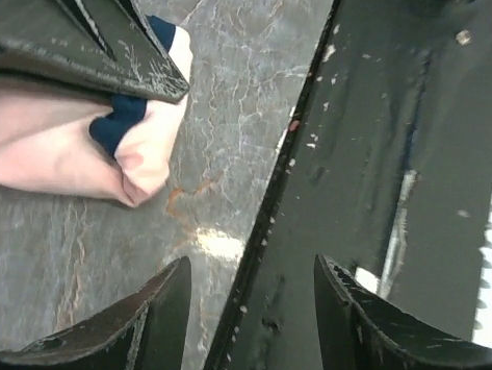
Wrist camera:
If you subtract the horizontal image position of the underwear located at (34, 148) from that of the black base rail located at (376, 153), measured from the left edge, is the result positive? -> yes
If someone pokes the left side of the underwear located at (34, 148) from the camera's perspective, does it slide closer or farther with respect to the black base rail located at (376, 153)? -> closer
